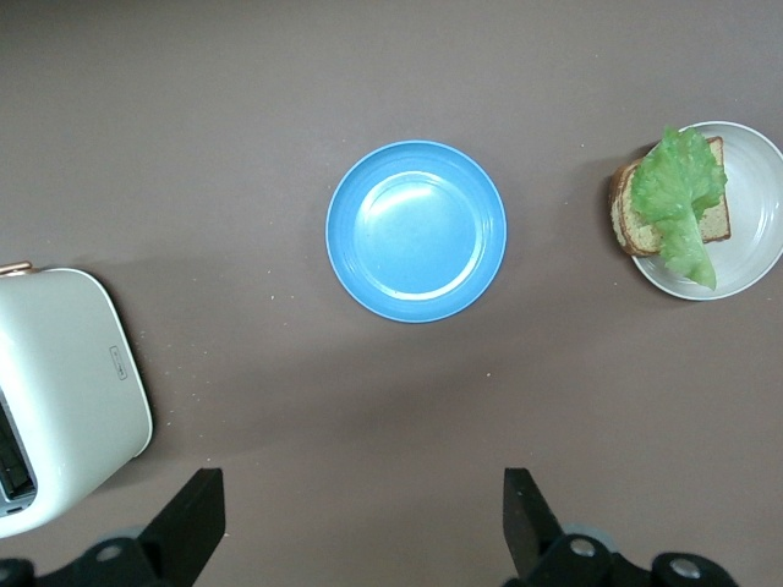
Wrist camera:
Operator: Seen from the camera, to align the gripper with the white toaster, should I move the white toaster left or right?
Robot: right
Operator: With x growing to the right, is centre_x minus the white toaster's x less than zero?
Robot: no
